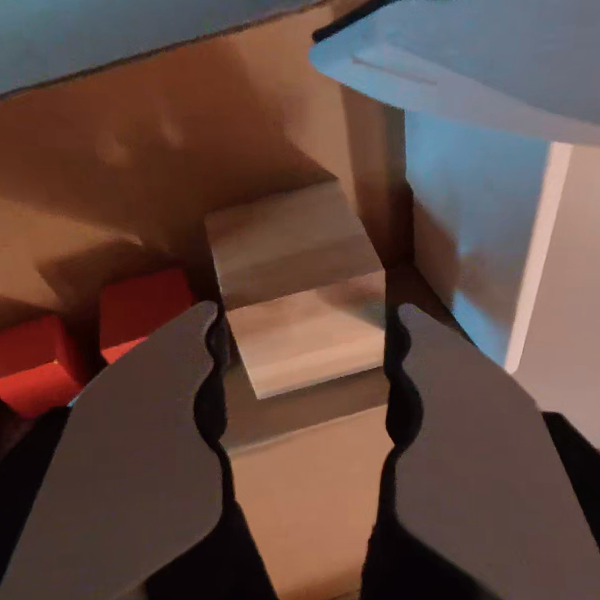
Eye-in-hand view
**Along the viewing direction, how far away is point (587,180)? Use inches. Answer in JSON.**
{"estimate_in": 7.0}

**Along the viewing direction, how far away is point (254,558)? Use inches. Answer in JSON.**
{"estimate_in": 3.4}

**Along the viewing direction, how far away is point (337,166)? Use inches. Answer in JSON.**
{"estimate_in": 6.0}

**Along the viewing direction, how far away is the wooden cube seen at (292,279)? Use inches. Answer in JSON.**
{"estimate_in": 5.1}

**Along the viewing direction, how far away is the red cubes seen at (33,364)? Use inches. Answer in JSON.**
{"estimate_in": 5.9}

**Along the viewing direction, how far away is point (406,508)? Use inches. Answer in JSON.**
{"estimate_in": 2.9}

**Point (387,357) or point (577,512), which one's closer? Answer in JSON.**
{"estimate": "point (577,512)"}

